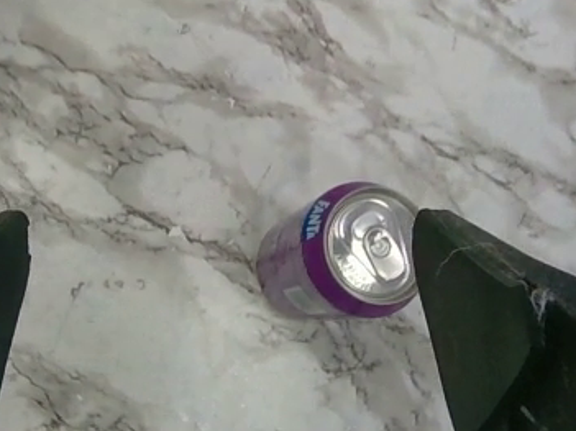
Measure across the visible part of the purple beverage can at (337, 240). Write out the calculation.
Physical size ≈ 6.1 cm
Opposite edges: (337, 187), (337, 317)
Apparent size = 317 - 187 = 130 px
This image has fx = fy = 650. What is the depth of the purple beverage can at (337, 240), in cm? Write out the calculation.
Distance = focal length × physical size / apparent size = 650 × 6.1 / 130 = 30.5 cm
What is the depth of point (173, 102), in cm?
41.2
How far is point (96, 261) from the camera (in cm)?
37.7
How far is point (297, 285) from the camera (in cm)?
32.1
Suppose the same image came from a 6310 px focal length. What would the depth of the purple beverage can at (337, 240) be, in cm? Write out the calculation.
Distance = focal length × physical size / apparent size = 6310 × 6.1 / 130 = 296.1 cm
